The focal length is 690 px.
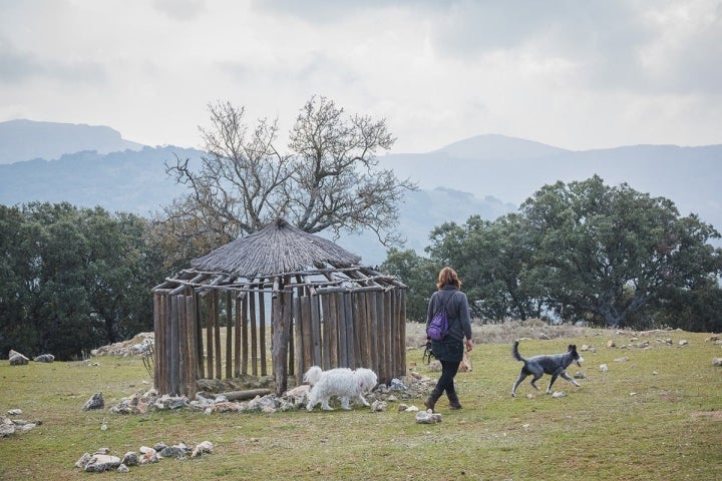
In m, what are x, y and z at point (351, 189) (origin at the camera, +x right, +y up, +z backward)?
(-0.46, 2.46, -33.44)

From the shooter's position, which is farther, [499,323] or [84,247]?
[84,247]

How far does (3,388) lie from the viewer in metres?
16.9

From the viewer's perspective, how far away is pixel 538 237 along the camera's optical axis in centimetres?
4228

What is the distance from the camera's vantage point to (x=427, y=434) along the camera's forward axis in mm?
9508

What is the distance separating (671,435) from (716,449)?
780mm

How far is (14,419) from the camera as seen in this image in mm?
12203

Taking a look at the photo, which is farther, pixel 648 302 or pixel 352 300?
pixel 648 302

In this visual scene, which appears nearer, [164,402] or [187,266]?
[164,402]

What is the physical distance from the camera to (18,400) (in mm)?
14930

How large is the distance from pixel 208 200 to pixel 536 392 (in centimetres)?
2102

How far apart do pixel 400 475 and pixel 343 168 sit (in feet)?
82.9

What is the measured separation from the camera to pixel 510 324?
88.8 feet

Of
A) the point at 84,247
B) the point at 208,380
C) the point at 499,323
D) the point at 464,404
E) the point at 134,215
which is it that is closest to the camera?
the point at 464,404

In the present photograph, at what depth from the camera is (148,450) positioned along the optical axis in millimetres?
8961

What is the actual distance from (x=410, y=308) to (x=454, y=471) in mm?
35412

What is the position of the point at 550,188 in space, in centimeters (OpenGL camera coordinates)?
(1214, 332, -4428)

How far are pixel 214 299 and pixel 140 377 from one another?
4750mm

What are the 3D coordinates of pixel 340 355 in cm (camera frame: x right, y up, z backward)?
(-39, -219, -1315)

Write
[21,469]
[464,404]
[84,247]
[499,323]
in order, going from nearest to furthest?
[21,469] → [464,404] → [499,323] → [84,247]

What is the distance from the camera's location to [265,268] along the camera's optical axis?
13781 millimetres

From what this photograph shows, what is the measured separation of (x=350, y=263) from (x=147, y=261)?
27939 mm

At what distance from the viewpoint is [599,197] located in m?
42.3
